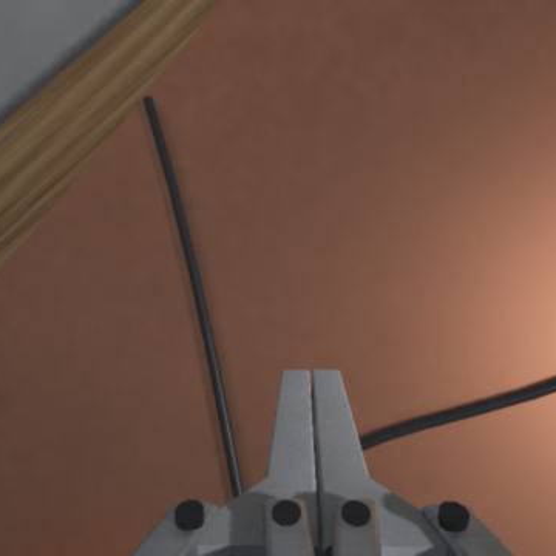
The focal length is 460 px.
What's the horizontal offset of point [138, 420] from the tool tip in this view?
It's 9.2 cm left.

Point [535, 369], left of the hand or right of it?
Pretty sure it's right.

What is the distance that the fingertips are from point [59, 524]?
The gap is 21.7 cm.

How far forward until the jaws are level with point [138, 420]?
I'd say 11.5 cm.

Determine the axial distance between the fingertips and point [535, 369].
I'd say 11.0 cm.

